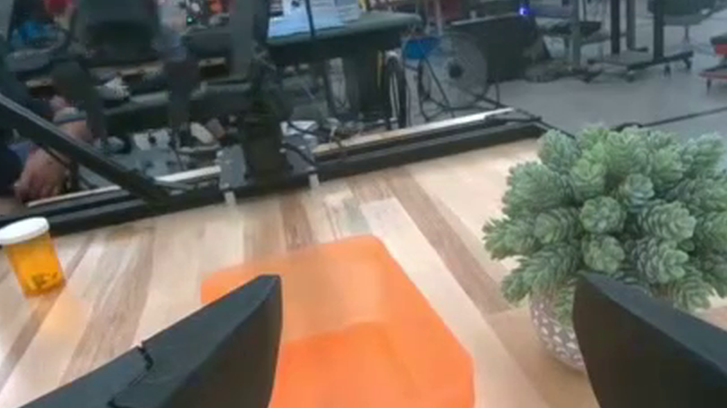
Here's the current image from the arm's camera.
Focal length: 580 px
Distance of the spot at <321, 237> from the lens? Answer in a sentence.
=> The spot at <321, 237> has a depth from the camera of 60.2 cm.
I'd like the distance from the camera to the spot at <271, 222>. Answer in a sentence.
=> The spot at <271, 222> has a depth from the camera of 65.8 cm.
farther from camera: the spot at <133, 228> or the spot at <659, 34>? Answer in a sentence.
=> In this photo, of the spot at <133, 228> and the spot at <659, 34>, the more distant one is the spot at <659, 34>.
